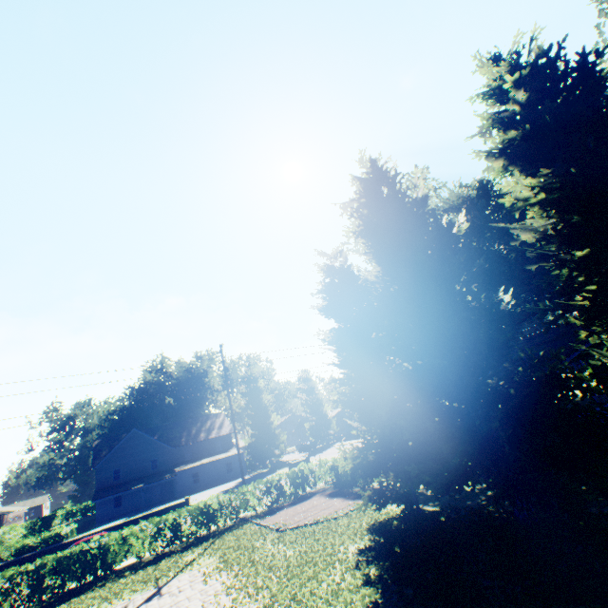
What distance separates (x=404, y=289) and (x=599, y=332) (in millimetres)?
5063

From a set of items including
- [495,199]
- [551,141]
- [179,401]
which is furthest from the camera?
[179,401]

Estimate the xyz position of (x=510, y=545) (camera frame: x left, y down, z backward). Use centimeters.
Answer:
(-536, 627, -788)

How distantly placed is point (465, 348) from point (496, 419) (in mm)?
2072

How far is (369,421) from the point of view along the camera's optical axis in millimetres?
13367

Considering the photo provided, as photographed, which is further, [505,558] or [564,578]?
[505,558]

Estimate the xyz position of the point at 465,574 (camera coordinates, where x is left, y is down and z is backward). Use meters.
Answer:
(-3.88, 6.47, -7.28)

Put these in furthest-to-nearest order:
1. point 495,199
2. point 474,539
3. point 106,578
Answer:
point 495,199
point 106,578
point 474,539

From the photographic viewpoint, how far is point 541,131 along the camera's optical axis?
22.9 ft

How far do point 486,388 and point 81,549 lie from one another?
66.3 feet

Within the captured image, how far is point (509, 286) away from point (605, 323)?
2467cm

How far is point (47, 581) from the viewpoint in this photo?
14.8 metres

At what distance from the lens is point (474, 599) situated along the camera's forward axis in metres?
6.26

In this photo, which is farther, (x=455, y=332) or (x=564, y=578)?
(x=455, y=332)

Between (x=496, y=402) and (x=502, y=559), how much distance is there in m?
4.15

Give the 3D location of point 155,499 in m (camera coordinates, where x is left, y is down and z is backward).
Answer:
(22.37, 29.38, -45.75)

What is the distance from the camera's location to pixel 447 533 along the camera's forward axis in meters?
9.50

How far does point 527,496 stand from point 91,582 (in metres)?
19.9

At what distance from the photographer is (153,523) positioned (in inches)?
660

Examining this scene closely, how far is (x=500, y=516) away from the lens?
30.8 ft

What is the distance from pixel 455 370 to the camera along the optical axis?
9.29 metres

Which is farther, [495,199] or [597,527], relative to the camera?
[495,199]

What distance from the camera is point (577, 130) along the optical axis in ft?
22.5
